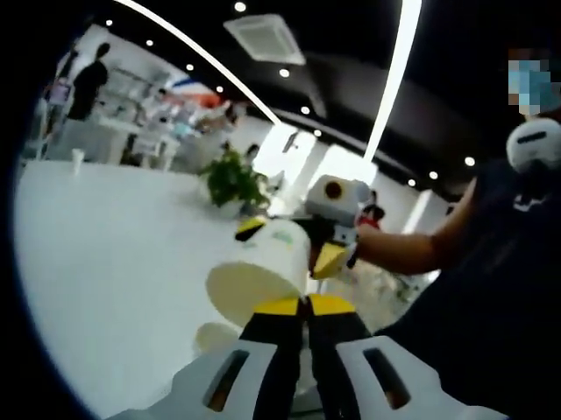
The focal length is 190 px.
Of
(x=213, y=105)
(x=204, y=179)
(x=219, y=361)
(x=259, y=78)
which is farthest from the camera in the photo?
(x=213, y=105)

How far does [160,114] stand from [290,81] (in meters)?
3.18

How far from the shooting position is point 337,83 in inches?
102.57

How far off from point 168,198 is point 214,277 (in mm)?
848

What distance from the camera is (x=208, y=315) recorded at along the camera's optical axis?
33.2 centimetres

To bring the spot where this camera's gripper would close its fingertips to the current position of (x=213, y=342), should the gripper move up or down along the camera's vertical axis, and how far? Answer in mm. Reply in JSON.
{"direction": "down", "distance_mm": 129}

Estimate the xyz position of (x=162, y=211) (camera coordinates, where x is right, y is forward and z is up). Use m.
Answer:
(-0.545, 0.597, 0.017)

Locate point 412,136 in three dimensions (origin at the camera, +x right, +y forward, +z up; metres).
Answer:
(2.206, 2.950, 1.543)

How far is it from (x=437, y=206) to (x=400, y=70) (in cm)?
474.9

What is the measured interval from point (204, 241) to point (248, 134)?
6.02 meters

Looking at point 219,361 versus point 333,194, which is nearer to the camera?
point 219,361

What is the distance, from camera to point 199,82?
3.73 metres

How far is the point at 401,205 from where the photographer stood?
5002 millimetres

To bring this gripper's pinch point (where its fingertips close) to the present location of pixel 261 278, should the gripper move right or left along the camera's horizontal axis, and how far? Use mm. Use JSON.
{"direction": "left", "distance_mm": 19}

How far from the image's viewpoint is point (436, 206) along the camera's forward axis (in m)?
4.46

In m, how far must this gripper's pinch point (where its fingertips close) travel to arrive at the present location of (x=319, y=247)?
0.15

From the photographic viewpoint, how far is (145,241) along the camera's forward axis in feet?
1.31

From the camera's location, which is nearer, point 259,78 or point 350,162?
point 259,78

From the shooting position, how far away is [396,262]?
0.35 m

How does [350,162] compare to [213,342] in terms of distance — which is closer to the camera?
[213,342]

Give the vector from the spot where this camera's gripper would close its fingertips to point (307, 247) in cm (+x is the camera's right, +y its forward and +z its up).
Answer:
(0.9, 4.8, 2.1)

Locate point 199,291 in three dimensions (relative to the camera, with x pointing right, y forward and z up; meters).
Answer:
(-0.246, 0.383, -0.187)

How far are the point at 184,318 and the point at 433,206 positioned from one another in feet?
19.57

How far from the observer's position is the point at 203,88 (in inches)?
156.18

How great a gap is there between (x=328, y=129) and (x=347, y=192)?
502.5cm

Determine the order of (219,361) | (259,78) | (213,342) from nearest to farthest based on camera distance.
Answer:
(219,361), (213,342), (259,78)

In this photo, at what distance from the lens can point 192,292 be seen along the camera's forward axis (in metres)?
0.36
